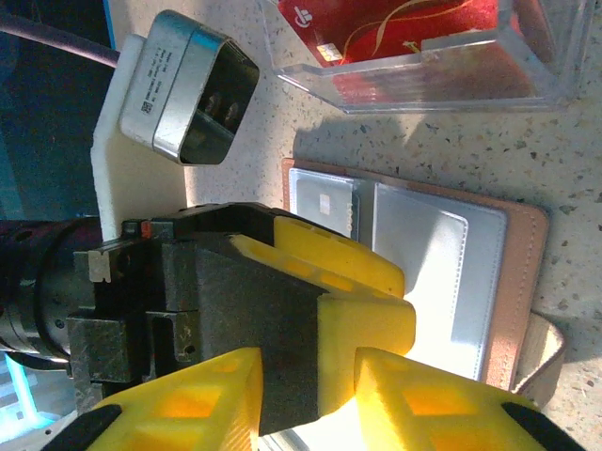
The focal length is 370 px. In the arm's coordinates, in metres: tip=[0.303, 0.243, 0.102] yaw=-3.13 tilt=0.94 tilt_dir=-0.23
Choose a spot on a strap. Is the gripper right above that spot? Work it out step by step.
Strap: pixel (541, 352)
Where the gripper would land: (320, 360)
Error right in the image ≈ 0.022 m
Error up in the image ≈ -0.021 m, ignoring height (the point only appears above the landing spot because of the viewpoint)
Image right, in the arm's axes = (cos(yaw), sin(yaw)) = (cos(-3.13), sin(-3.13)) = (-1.000, -0.012)
Image up, in the arm's axes = (-sin(yaw), cos(yaw)) = (0.012, -1.000)
Move = error right × image right + error up × image up = 0.022 × (-1.000, -0.012) + (-0.021) × (0.012, -1.000) = (-0.022, 0.021) m
Goal = tip + move = (0.303, 0.243) + (-0.022, 0.021) = (0.281, 0.264) m
Distance to move = √((-0.022)² + 0.021²) = 0.030 m
Lined up (within 0.02 m)? 0.030 ≥ 0.02, so no
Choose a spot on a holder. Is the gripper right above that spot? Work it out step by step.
Holder: pixel (433, 255)
Where the gripper would land: (320, 360)
Error right in the image ≈ -0.022 m, ignoring height (the point only appears right of the landing spot because of the viewpoint)
Error up in the image ≈ 0.005 m
Image right, in the arm's axes = (cos(yaw), sin(yaw)) = (cos(-3.13), sin(-3.13)) = (-1.000, -0.012)
Image up, in the arm's axes = (-sin(yaw), cos(yaw)) = (0.012, -1.000)
Move = error right × image right + error up × image up = -0.022 × (-1.000, -0.012) + 0.005 × (0.012, -1.000) = (0.022, -0.005) m
Goal = tip + move = (0.303, 0.243) + (0.022, -0.005) = (0.325, 0.238) m
Distance to move = √(0.022² + (-0.005)²) = 0.023 m
Lined up (within 0.02 m)? 0.023 ≥ 0.02, so no
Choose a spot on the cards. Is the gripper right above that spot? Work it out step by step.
Cards: pixel (404, 28)
Where the gripper would land: (320, 360)
Error right in the image ≈ -0.024 m, ignoring height (the point only appears right of the landing spot because of the viewpoint)
Error up in the image ≈ 0.090 m
Image right, in the arm's axes = (cos(yaw), sin(yaw)) = (cos(-3.13), sin(-3.13)) = (-1.000, -0.012)
Image up, in the arm's axes = (-sin(yaw), cos(yaw)) = (0.012, -1.000)
Move = error right × image right + error up × image up = -0.024 × (-1.000, -0.012) + 0.090 × (0.012, -1.000) = (0.025, -0.090) m
Goal = tip + move = (0.303, 0.243) + (0.025, -0.090) = (0.328, 0.153) m
Distance to move = √(0.025² + (-0.090)²) = 0.093 m
Lined up (within 0.02 m)? 0.093 ≥ 0.02, so no
